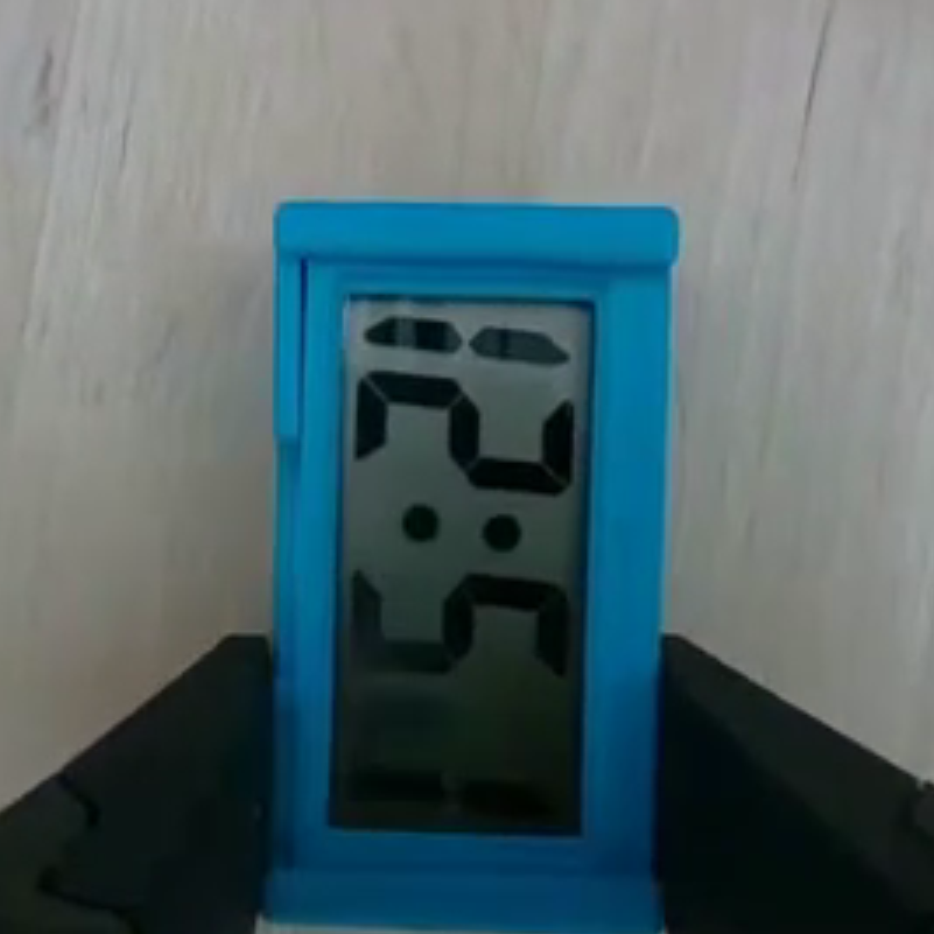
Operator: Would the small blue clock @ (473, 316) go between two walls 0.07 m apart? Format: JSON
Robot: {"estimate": true}
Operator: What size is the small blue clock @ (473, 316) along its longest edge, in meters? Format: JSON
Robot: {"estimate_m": 0.061}
